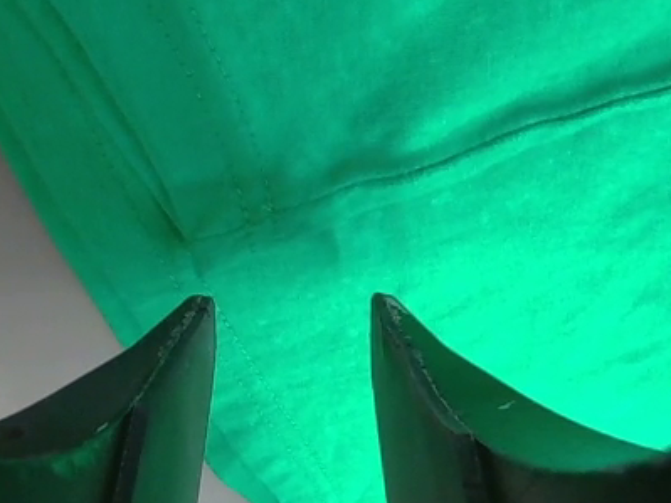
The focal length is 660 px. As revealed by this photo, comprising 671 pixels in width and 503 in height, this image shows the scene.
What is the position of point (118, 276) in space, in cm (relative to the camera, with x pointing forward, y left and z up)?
(15.3, 5.1, -0.6)

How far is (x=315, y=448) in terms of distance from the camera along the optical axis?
21.4 cm

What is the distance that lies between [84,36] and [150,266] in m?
0.058

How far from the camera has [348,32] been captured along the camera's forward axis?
12.3 cm

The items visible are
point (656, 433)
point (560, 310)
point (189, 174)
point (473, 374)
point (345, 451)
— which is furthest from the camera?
point (656, 433)

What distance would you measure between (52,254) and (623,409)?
0.623 ft

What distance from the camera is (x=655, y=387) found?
225 millimetres

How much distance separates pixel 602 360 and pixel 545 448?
155 millimetres

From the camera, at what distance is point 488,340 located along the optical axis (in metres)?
0.193

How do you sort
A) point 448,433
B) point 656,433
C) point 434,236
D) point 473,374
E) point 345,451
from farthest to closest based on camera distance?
point 656,433
point 345,451
point 434,236
point 473,374
point 448,433

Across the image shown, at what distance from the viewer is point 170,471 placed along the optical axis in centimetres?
9.8

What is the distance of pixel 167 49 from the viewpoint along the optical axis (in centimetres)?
11.7

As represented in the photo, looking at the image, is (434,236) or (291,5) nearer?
(291,5)

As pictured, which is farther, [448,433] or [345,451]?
[345,451]

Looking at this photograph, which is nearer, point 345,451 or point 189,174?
point 189,174

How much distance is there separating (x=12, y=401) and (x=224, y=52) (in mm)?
118

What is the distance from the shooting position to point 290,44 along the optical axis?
0.400 feet

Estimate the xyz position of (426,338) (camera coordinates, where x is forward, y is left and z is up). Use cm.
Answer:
(11.6, -1.5, -1.5)

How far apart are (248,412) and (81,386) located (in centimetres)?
10.9

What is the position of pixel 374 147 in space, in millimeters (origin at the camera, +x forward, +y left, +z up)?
(141, -8, 22)

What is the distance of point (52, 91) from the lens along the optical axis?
0.391 feet

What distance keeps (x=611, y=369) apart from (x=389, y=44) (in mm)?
139

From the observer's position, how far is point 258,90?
12.7 centimetres
